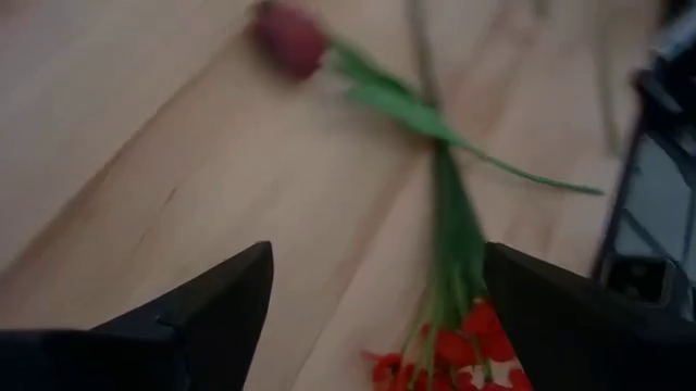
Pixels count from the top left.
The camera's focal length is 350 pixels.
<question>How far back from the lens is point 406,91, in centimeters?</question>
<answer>22.4 centimeters, roughly.</answer>
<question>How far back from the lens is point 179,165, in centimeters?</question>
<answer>18.2 centimeters, roughly.</answer>
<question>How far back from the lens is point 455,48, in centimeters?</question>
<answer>28.3 centimeters, roughly.</answer>
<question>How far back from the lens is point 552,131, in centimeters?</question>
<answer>31.9 centimeters, roughly.</answer>
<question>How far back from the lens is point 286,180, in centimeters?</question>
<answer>20.5 centimeters, roughly.</answer>
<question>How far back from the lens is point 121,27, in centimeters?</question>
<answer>18.1 centimeters, roughly.</answer>
